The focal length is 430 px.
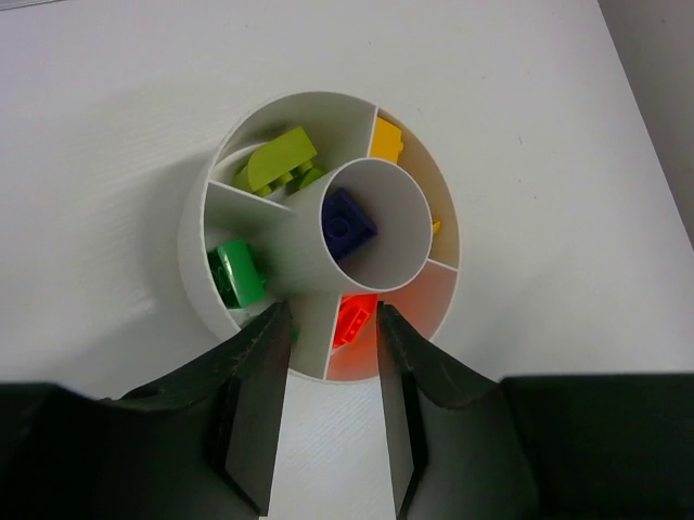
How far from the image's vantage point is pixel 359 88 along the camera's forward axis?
1.126 feet

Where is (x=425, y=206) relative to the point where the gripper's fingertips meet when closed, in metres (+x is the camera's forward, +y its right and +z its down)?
(0.060, 0.043, -0.045)

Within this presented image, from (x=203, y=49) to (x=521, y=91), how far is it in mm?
332

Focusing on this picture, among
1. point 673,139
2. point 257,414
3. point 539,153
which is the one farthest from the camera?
point 673,139

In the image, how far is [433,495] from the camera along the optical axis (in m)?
0.065

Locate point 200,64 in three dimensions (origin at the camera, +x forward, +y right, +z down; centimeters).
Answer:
(27.8, -10.0, -13.0)

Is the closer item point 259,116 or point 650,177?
point 259,116

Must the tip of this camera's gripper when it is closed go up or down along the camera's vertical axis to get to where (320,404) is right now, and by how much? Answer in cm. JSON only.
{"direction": "down", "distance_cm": 8.1}

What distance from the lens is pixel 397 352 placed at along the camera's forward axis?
9.8cm

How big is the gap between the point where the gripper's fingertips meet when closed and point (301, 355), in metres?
0.074

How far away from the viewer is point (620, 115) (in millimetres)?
559

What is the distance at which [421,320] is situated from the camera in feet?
0.819

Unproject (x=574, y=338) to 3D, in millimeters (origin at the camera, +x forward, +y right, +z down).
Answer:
(451, 238, 83)

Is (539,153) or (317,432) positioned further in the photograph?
(539,153)

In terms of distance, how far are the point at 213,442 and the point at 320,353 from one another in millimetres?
140

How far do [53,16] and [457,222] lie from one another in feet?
0.850

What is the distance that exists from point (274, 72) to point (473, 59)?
22.0cm

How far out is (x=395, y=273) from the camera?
215 mm

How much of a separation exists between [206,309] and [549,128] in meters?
0.431

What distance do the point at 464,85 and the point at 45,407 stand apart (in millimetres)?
437

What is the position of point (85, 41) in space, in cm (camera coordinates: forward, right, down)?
(24.5, -15.5, -12.8)

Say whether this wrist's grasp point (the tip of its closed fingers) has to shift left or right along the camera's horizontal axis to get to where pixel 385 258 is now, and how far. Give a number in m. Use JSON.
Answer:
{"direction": "right", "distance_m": 0.025}

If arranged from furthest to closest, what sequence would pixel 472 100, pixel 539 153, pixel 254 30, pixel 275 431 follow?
pixel 539 153 → pixel 472 100 → pixel 254 30 → pixel 275 431

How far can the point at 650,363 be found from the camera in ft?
1.720

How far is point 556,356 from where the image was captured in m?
0.432

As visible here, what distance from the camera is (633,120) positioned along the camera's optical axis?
575mm

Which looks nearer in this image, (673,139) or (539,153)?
(539,153)
